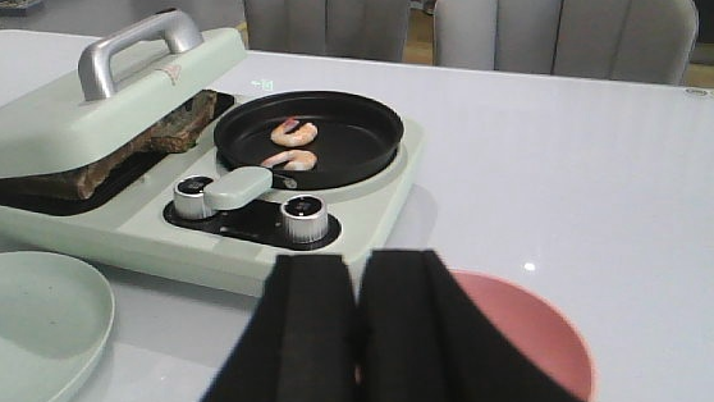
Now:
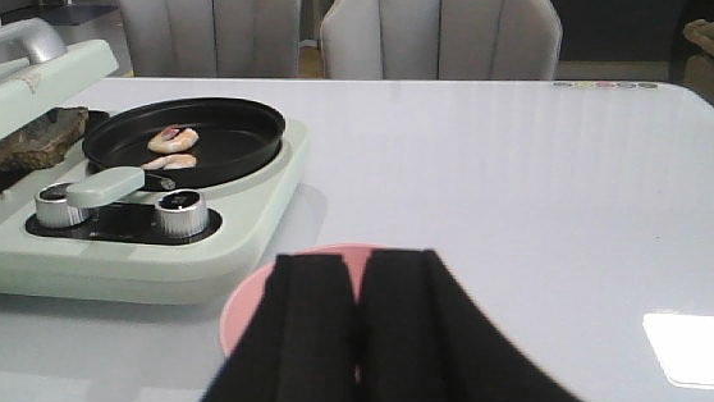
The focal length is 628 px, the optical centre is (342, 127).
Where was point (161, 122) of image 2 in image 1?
[283, 112]
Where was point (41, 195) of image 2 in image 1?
[179, 187]
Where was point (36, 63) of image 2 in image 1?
[176, 53]
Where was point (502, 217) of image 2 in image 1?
[621, 243]
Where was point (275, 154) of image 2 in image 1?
[392, 158]
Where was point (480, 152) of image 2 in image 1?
[600, 165]
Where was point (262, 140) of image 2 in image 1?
[380, 142]
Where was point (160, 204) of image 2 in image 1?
[285, 208]
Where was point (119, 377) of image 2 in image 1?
hidden
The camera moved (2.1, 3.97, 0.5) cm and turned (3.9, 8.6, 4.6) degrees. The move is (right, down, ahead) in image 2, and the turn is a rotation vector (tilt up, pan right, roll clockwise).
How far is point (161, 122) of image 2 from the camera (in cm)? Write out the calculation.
Match in image 1: (283, 112)
Lens distortion: small
With the camera's turn undone = (283, 112) rotated by (-3.9, -8.6, -4.6) degrees = (186, 164)
Parallax in y = 164 - 122 = 42 px
Pixels from centre = 164 - 127 = 37 px
Depth = (focal length × move down - pixels from centre × move ahead) / parallax = (628 × 3.97 - 37 × 0.5) / 42 = (2493.16 - 18.5) / 42 = 2474.66 / 42 = 58.9 cm
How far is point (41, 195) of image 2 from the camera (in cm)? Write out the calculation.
Match in image 1: (179, 187)
Lens distortion: small
With the camera's turn undone = (179, 187) rotated by (-3.9, -8.6, -4.6) degrees = (79, 253)
Parallax in y = 253 - 195 = 58 px
Pixels from centre = 253 - 127 = 126 px
Depth = (focal length × move down - pixels from centre × move ahead) / parallax = (628 × 3.97 - 126 × 0.5) / 58 = (2493.16 - 63) / 58 = 2430.16 / 58 = 41.9 cm
